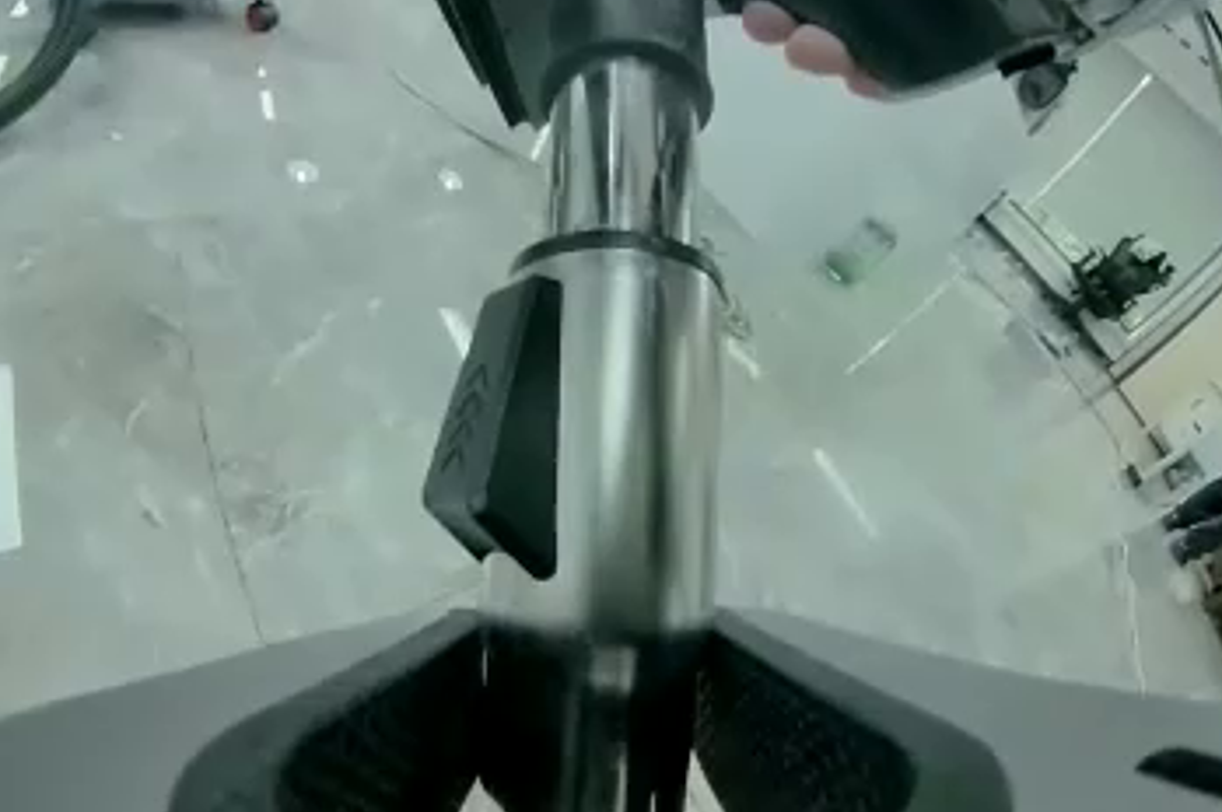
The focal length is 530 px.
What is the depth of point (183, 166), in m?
0.447
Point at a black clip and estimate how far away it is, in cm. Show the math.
Location: (509, 435)
Endpoints: (489, 553), (496, 291)
Size in pixels = sqrt((496 - 489)^2 + (553 - 291)^2) = 262 px
Real size ≈ 4.9 cm
Distance from the camera = focal length * real size / size in pixels = 530 * 4.9 / 262 = 9.9 cm
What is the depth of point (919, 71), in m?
0.129
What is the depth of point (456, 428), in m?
0.095
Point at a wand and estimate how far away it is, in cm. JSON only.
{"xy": [621, 383], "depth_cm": 9.5}
